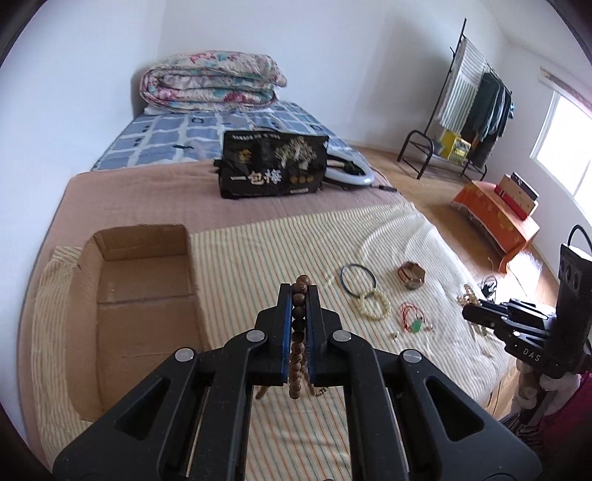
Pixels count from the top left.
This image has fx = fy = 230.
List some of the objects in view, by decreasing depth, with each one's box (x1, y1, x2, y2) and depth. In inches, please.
1. black metal clothes rack: [397, 18, 487, 181], 70.9 in
2. folded floral quilt: [140, 51, 287, 112], 34.3 in
3. black printed bag: [215, 131, 328, 199], 17.5 in
4. wristwatch: [398, 261, 426, 290], 16.3 in
5. white bead bracelet: [358, 288, 391, 321], 14.0 in
6. red string bracelet: [400, 302, 426, 333], 13.5 in

